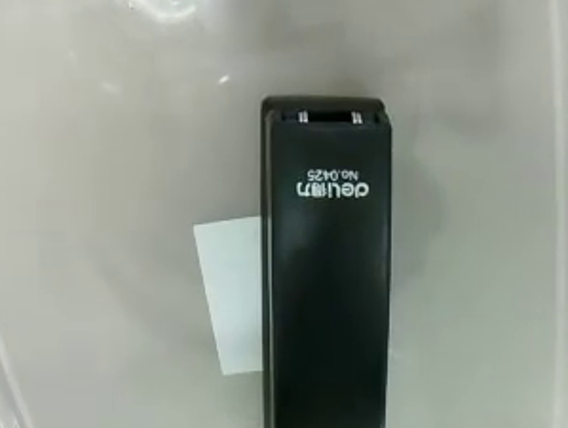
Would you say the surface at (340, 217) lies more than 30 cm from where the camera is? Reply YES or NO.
NO
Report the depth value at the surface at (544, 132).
18.5 cm
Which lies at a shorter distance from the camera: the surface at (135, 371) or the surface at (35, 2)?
the surface at (35, 2)
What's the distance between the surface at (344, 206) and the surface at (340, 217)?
0.3 cm
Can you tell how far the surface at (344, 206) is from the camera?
15.2 cm
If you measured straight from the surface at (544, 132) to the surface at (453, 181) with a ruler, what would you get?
3.0 cm
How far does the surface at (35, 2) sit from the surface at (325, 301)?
11.0 cm
